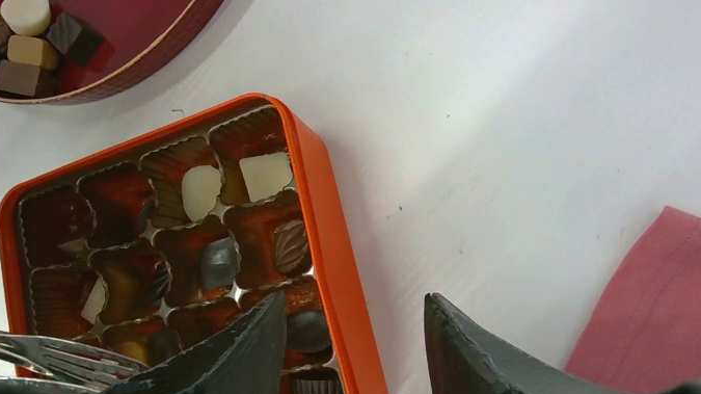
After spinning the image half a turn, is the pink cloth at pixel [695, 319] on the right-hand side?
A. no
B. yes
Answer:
A
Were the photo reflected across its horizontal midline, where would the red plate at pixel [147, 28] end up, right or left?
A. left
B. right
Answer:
A
